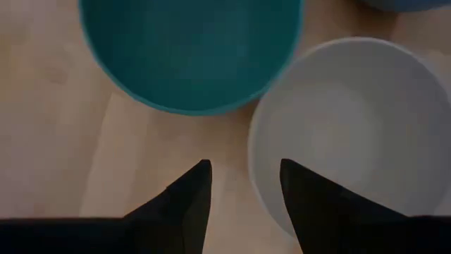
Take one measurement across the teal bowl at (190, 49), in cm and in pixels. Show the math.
Physical size ≈ 13.5 cm
Opposite edges: (96, 57), (289, 57)
Apparent size = 289 - 96 = 193 px
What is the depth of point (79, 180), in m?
0.224
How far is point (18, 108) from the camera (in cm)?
21.7
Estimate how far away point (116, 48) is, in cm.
16.9
